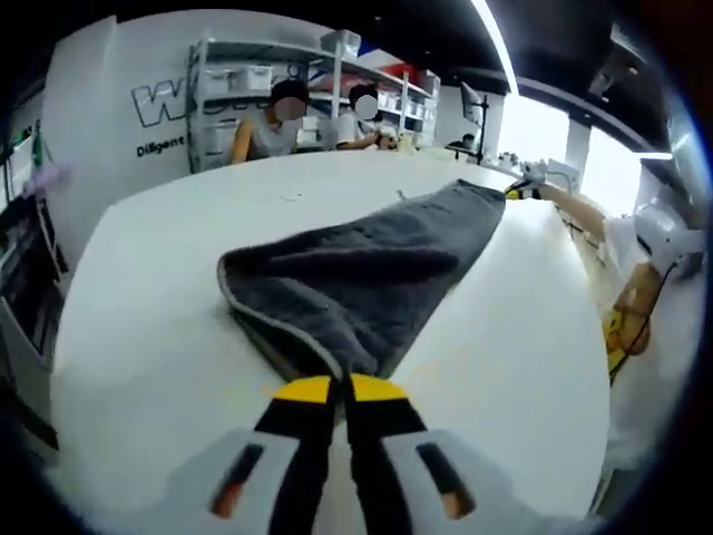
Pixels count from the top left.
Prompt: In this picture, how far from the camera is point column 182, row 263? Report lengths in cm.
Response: Along the camera's viewing axis, point column 182, row 263 is 24.1 centimetres out.

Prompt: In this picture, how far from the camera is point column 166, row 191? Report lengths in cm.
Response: Along the camera's viewing axis, point column 166, row 191 is 54.5 centimetres out.

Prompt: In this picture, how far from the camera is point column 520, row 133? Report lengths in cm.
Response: Along the camera's viewing axis, point column 520, row 133 is 400.5 centimetres out.

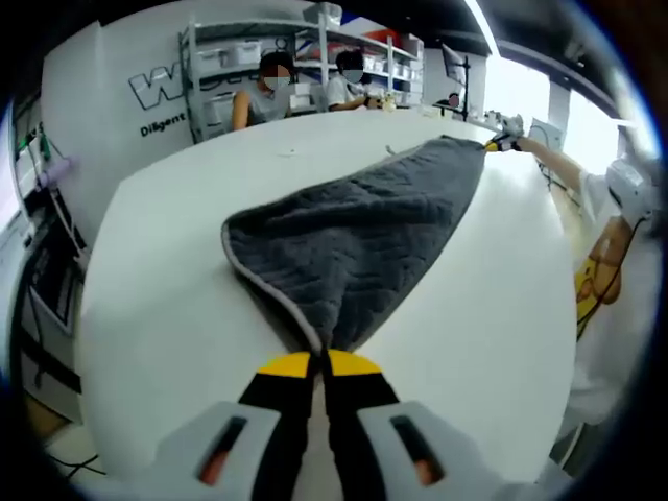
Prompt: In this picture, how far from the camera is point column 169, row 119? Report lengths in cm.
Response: Along the camera's viewing axis, point column 169, row 119 is 171.3 centimetres out.

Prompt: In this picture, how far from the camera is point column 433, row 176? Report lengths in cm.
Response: Along the camera's viewing axis, point column 433, row 176 is 32.3 centimetres out.

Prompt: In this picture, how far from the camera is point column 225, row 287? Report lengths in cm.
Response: Along the camera's viewing axis, point column 225, row 287 is 18.0 centimetres out.

